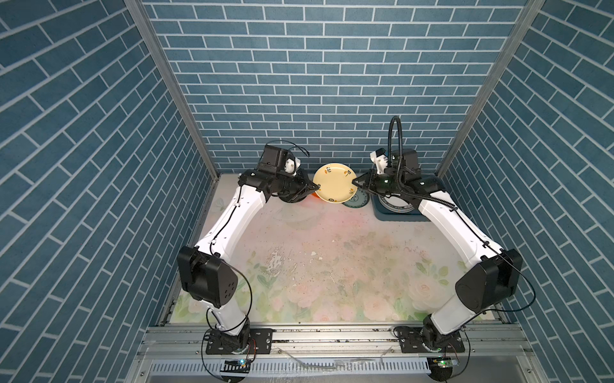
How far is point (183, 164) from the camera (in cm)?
100.1
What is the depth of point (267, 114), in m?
1.02
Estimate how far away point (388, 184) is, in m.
0.69
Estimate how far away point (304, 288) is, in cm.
86.7
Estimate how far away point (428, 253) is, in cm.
96.1
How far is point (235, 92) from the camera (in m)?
0.95
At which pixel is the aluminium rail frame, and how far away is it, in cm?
(509, 356), 72.8 cm
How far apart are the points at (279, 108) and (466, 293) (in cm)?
90.7
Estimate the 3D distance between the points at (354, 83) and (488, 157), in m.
0.60
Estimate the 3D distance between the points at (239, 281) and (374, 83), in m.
0.92
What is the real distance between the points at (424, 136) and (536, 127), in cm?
42.2
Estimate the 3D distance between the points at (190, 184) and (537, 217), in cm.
129.7
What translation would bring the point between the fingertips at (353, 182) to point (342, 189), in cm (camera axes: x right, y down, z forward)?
-3.7, 2.4, 0.0
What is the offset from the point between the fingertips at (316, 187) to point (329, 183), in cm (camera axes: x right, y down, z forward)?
4.4, -1.6, 0.8
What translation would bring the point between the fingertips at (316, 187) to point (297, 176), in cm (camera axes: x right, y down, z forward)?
-5.8, -3.2, -7.7
